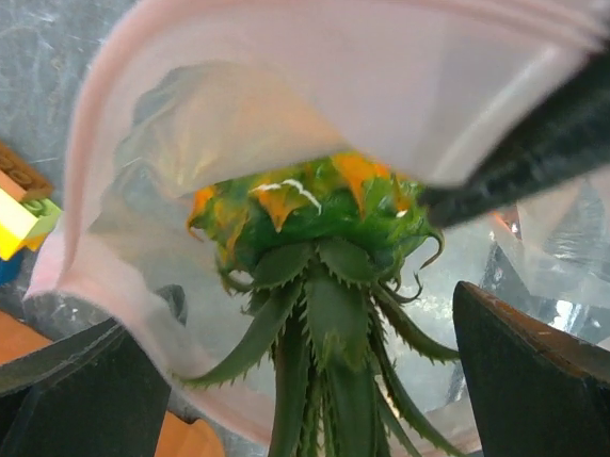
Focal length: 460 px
Question: Is the camera closer to the spot at (523, 132) than to the spot at (22, 373)? True or false?
Answer: true

Question: Please tell me whether the spot at (110, 439) or the spot at (182, 444) is farther from the camera.
Answer: the spot at (182, 444)

Question: Depth-wise, the spot at (109, 361) or the spot at (51, 3): which comes first?
Answer: the spot at (109, 361)

Question: Estimate depth: the spot at (528, 288). (Unit: mm)
Answer: 305 mm

Question: Tell me the distance between the spot at (110, 439) and the spot at (109, 361). (Unit: mm)
Answer: 16 mm

